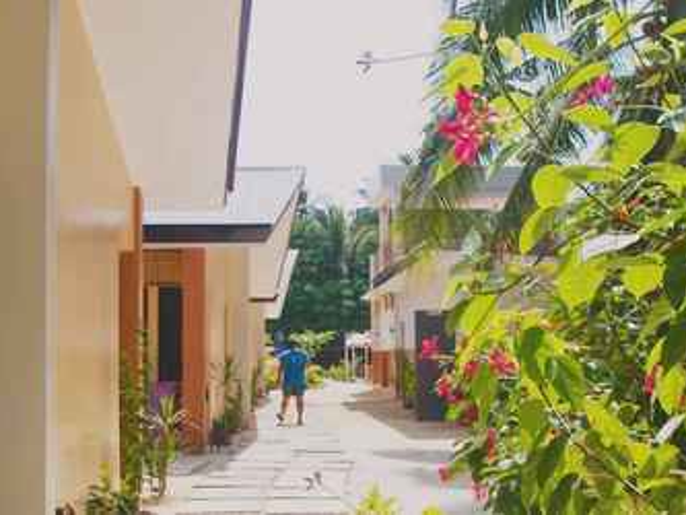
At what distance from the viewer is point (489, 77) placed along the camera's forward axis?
233 centimetres

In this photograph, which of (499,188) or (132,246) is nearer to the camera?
(132,246)

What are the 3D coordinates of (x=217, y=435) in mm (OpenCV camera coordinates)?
(-1484, 2110, 16513)

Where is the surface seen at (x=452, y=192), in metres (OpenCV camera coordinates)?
(1.00, -0.59, 12.62)

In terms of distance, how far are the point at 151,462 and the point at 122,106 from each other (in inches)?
135

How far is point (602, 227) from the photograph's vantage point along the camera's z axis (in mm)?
2069

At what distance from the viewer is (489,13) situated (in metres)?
11.4

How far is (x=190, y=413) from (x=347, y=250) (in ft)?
116

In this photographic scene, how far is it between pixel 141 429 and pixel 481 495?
5235 millimetres

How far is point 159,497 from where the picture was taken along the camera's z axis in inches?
409

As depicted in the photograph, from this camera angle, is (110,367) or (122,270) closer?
(110,367)

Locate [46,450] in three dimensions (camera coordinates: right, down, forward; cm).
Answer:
(-74, 48, 350)

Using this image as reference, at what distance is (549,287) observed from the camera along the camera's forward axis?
6.81 feet

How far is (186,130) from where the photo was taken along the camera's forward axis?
8.45m

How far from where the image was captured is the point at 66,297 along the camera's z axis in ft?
18.7

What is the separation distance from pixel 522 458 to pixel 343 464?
1139 cm

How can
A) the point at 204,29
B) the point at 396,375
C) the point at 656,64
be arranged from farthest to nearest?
the point at 396,375 → the point at 204,29 → the point at 656,64

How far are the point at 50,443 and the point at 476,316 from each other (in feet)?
6.94

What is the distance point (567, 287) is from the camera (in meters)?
1.46

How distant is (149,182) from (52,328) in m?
6.51

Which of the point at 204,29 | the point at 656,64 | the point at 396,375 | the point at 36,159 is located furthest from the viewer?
the point at 396,375

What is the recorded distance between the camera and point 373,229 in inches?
1934

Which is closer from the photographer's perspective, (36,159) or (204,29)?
(36,159)
